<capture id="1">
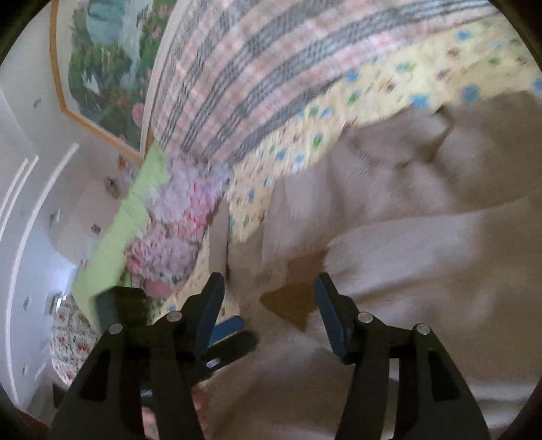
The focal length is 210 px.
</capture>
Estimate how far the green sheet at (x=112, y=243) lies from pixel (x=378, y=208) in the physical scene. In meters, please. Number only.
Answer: 0.698
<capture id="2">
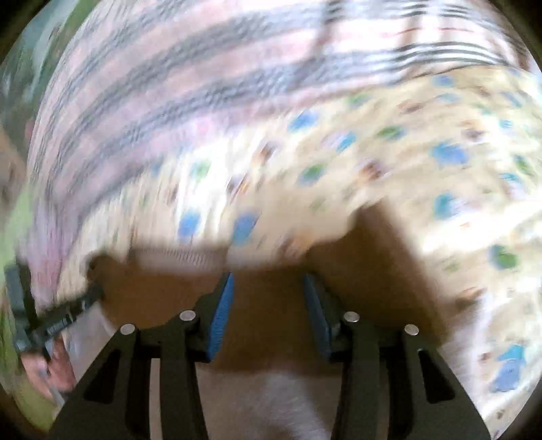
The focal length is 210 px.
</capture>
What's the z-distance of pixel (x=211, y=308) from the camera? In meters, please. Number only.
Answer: 0.087
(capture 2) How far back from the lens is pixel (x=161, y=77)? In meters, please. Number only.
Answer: 0.208
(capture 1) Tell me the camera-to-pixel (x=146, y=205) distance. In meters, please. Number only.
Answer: 0.585
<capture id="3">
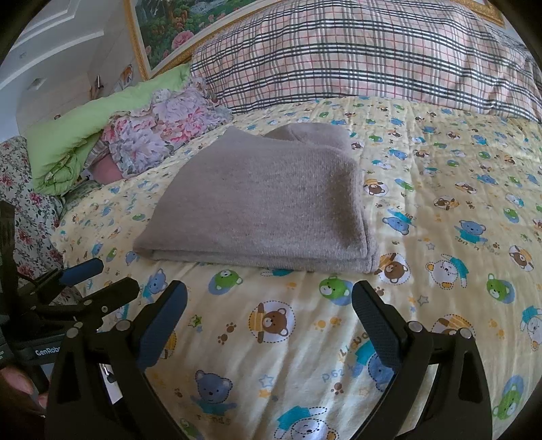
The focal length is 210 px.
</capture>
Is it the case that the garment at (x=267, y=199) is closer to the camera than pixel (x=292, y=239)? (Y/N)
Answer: N.
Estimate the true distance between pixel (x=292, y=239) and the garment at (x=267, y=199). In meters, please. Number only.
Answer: 0.041
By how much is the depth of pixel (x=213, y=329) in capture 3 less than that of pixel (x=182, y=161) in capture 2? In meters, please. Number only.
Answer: 0.150
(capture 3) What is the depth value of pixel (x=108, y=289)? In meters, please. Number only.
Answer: 0.118
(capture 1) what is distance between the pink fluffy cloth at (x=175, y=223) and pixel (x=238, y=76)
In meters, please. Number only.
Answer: 0.440
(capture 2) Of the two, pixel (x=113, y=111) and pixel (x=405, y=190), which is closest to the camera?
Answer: pixel (x=405, y=190)
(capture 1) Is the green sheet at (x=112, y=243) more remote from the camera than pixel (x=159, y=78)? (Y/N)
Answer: N.
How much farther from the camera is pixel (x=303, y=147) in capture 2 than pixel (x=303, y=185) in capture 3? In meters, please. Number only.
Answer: 0.050
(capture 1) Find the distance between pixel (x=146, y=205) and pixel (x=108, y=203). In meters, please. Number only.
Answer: 2.375
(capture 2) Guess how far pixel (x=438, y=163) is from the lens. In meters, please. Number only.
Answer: 0.125
